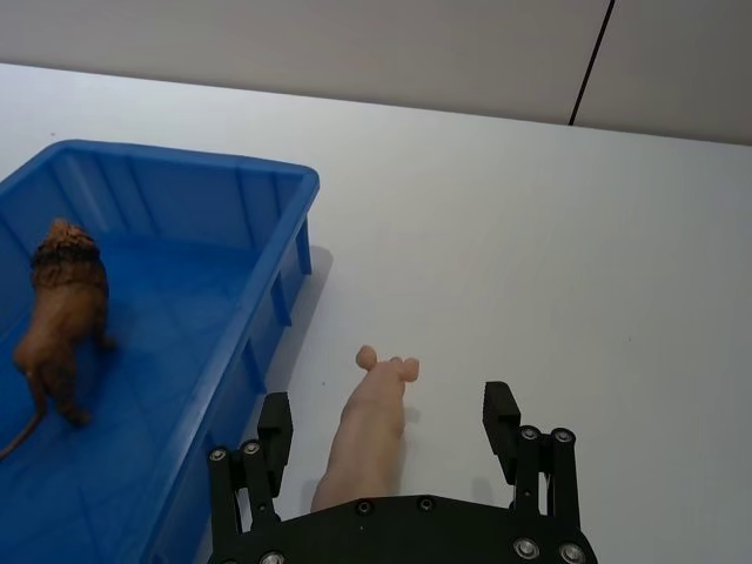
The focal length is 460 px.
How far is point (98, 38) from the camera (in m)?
0.528
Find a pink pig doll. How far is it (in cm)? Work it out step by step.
Position in the image: (375, 414)
Endpoints: (338, 427), (403, 447)
Apparent size = √((403 - 338)² + (447 - 427)²) = 68 px
Physical size ≈ 3.0 cm
Distance = focal length · physical size / apparent size = 460 · 3.0 / 68 = 20.3 cm
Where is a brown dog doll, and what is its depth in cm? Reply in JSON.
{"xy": [59, 311], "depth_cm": 22.8}
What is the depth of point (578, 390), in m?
0.264
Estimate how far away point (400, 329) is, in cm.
29.2
